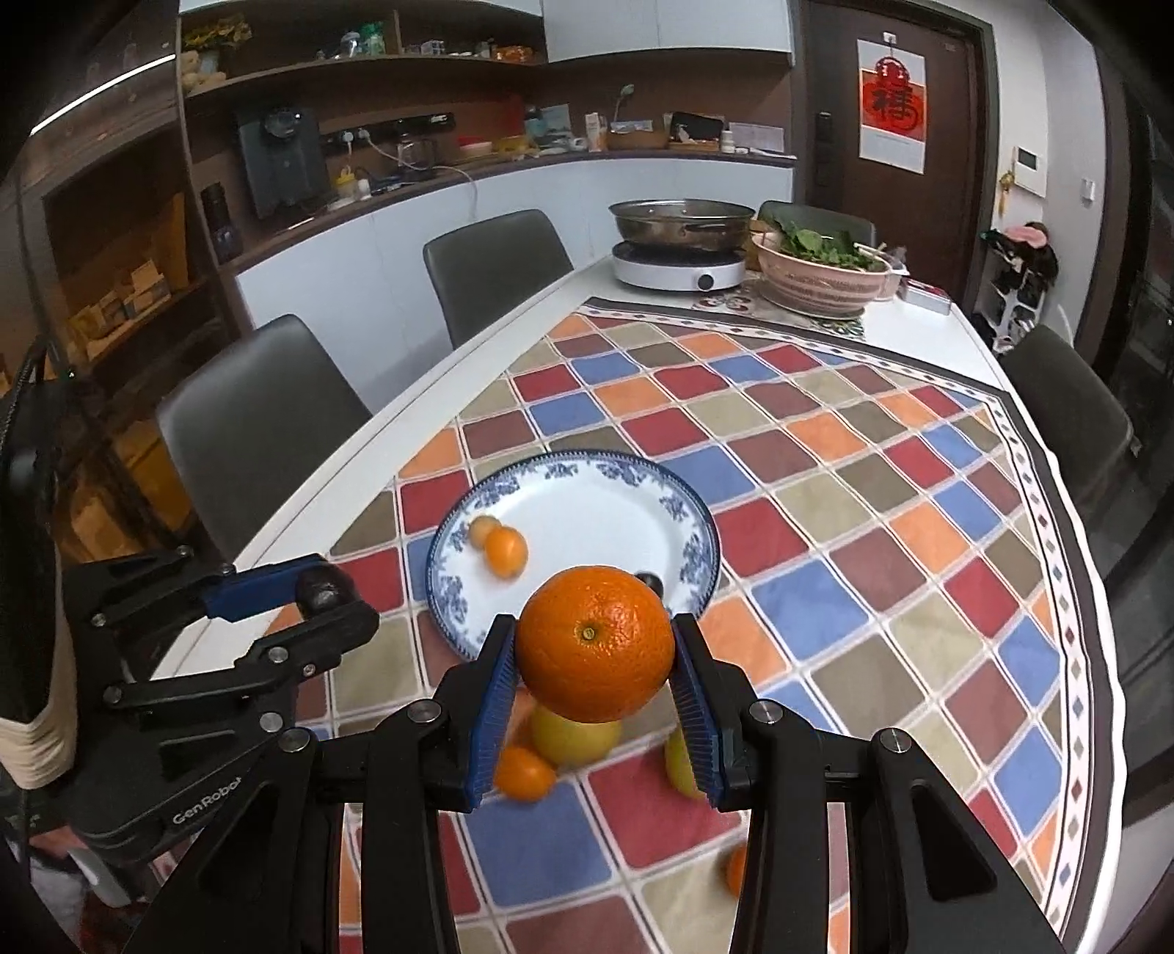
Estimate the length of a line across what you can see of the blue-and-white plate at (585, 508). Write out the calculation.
Physical span ≈ 22.0 cm
Edges: (426, 571), (711, 518)
Span in pixels = sqrt((711 - 426)^2 + (571 - 518)^2) = 290 px
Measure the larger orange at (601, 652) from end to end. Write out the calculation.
Physical span ≈ 3.7 cm
Edges: (538, 589), (649, 699)
Span in pixels = sqrt((649 - 538)^2 + (699 - 589)^2) = 156 px
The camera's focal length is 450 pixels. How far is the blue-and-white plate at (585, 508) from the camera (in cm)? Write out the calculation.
Distance from the camera = focal length * physical span / span in pixels = 450 * 22.0 / 290 = 34.1 cm
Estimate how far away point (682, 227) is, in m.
0.610
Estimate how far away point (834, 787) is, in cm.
6.0
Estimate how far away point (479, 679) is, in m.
0.085
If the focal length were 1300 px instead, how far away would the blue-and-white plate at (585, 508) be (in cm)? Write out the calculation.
Distance from the camera = focal length * physical span / span in pixels = 1300 * 22.0 / 290 = 98.6 cm
